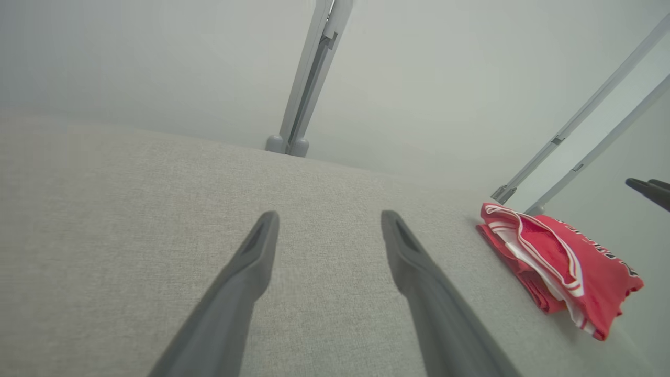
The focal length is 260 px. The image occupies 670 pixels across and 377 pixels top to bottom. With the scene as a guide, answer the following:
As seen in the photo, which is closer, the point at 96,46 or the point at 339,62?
the point at 96,46

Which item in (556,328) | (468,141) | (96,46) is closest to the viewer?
(556,328)

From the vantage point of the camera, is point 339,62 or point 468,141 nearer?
point 339,62

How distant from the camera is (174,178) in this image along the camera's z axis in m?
0.245

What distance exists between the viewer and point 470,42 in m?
0.619

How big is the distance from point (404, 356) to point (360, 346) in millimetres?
38

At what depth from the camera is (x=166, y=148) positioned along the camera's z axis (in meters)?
0.282

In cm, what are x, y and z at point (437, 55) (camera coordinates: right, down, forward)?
(25.7, -30.6, 62.2)

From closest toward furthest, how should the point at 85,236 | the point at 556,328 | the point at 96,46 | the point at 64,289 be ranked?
the point at 64,289
the point at 85,236
the point at 556,328
the point at 96,46

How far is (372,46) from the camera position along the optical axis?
569mm

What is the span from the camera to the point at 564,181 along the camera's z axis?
96.5 cm

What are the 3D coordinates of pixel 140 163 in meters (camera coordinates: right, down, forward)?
(-0.186, -0.017, 0.247)

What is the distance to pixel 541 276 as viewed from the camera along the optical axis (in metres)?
0.306

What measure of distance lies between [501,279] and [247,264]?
1.165ft

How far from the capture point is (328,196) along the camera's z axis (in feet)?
1.024

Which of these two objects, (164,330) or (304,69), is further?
(304,69)

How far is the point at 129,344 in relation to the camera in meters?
0.136

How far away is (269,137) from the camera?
63.8cm

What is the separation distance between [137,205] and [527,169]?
125.7 cm

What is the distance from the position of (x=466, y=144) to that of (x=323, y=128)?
0.499 metres

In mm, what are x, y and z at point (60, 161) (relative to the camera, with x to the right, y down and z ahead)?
(-235, -17, 214)

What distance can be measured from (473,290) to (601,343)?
0.213 meters

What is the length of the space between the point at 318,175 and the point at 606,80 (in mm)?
1112
